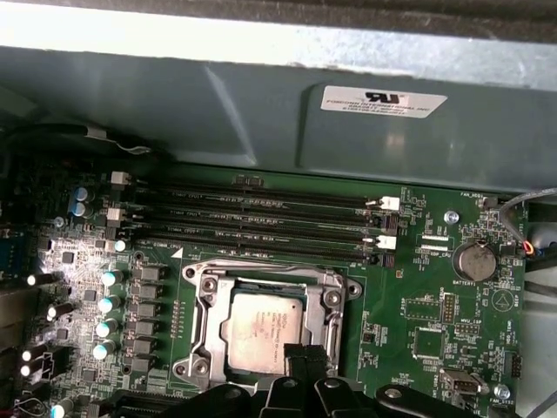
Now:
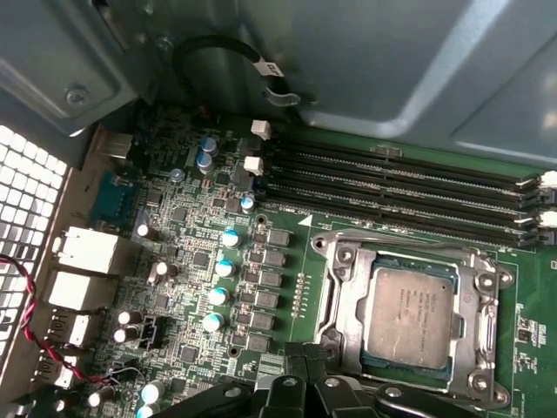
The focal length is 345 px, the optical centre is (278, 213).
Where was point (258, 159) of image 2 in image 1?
[118, 210]
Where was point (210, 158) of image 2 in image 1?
[83, 207]
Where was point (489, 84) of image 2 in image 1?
[288, 145]
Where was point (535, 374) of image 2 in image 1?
[376, 368]
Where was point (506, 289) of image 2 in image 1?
[355, 300]
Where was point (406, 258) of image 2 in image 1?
[262, 282]
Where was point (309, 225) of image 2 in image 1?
[180, 257]
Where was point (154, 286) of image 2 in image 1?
[55, 321]
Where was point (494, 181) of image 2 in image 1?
[344, 203]
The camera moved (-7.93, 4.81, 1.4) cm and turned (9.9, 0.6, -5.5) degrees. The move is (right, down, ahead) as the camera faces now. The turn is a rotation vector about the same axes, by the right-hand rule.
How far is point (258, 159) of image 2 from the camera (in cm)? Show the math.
In image 1: (118, 210)
Lens distortion: small
Corrected for the turn = (118, 210) rotated by (-9.9, -0.6, 5.5) degrees = (110, 254)
Shift in x = 110 - 258 = -148 px
Pixels from centre = 110 - 278 = -168 px
Depth = (focal length · move right - pixels from centre · move ahead) / shift = (345 · (-7.93) - (-168) · 1.4) / (-148) = (-2735.85 - (-235.2)) / (-148) = -2500.65 / (-148) = 16.9 cm
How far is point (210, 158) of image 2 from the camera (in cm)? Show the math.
In image 1: (83, 207)
Lens distortion: small
Corrected for the turn = (83, 207) rotated by (-9.9, -0.6, 5.5) degrees = (75, 248)
Shift in x = 75 - 210 = -135 px
Pixels from centre = 75 - 278 = -203 px
Depth = (focal length · move right - pixels from centre · move ahead) / shift = (345 · (-7.93) - (-203) · 1.4) / (-135) = (-2735.85 - (-284.2)) / (-135) = -2451.65 / (-135) = 18.2 cm
